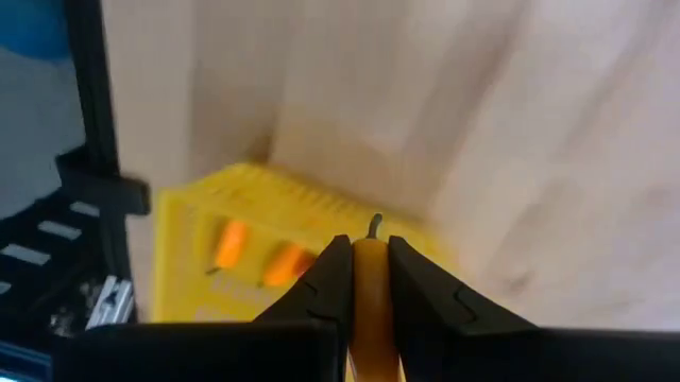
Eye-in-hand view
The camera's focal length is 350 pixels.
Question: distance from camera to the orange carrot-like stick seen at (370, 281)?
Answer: 8.7 centimeters

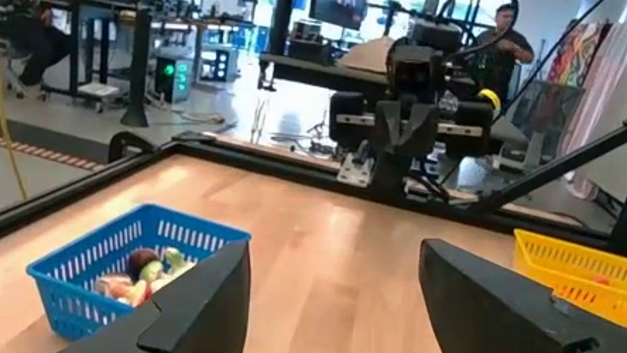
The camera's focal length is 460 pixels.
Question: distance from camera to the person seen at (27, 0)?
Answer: 353.7 centimeters

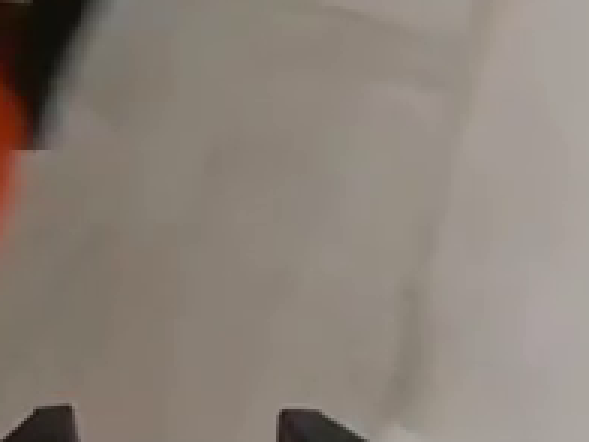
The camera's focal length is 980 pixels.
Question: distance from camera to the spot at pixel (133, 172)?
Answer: 20.5 centimeters

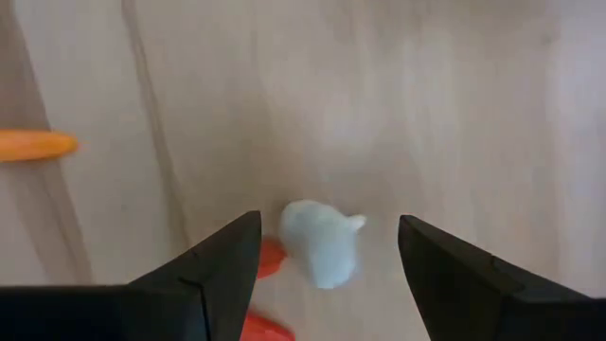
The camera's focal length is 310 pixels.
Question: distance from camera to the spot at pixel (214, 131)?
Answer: 14.0 centimeters

